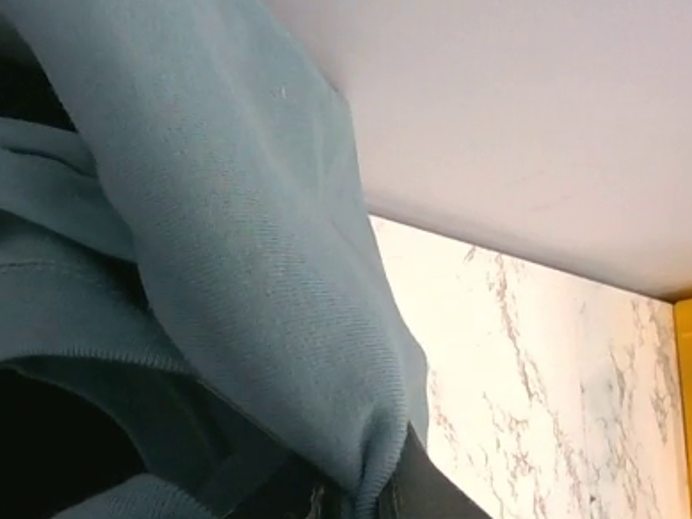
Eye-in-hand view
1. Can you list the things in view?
Blue-grey cloth, marbled surface, pale wall-like panel, yellow edge, dark gripper
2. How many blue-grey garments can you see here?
One
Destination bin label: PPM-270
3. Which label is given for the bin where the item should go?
PPM-270
4. 30 cm — is the blue fabric at pixel (235, 203) closer than that to the camera? Yes or no?
Yes.
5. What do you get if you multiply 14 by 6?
Multiplying 14 by 6 gives 84.
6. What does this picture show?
A blue-grey piece of fabric is bunched up near a dark gripper, with a white marbled surface and a plain pale panel beside it.
